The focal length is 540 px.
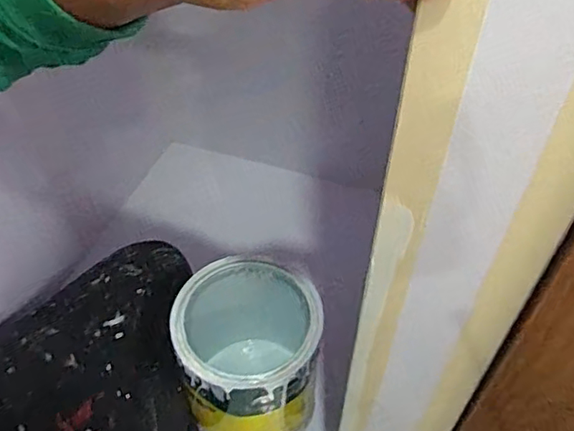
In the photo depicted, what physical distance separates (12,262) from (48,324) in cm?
16.3

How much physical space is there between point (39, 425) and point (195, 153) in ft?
1.895

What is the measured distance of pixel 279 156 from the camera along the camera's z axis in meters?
1.012

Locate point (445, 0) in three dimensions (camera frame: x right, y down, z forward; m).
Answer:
(0.058, -0.079, 0.193)

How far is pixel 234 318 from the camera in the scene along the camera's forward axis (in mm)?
741

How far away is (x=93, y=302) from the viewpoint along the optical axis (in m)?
0.661

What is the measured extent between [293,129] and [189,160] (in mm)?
210

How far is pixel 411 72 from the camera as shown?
0.217 metres

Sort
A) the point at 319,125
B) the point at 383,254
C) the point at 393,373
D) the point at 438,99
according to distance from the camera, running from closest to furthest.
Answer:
the point at 438,99
the point at 383,254
the point at 393,373
the point at 319,125

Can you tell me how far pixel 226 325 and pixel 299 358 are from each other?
20.2cm

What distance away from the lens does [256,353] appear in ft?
2.504

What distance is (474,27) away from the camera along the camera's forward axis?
0.197 meters

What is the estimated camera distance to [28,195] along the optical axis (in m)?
0.750

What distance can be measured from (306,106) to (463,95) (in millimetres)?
743

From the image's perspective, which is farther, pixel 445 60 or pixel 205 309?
pixel 205 309

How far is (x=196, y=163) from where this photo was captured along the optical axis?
102.3 centimetres

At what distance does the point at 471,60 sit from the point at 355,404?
346 millimetres

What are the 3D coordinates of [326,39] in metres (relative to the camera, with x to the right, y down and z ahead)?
(0.065, -0.288, 0.863)

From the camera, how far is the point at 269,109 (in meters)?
0.958

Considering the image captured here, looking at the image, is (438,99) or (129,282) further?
(129,282)

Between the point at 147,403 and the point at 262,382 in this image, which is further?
the point at 147,403

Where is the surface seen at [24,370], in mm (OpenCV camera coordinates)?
(-288, 169, 608)

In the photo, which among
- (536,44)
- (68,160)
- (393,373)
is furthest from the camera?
(68,160)
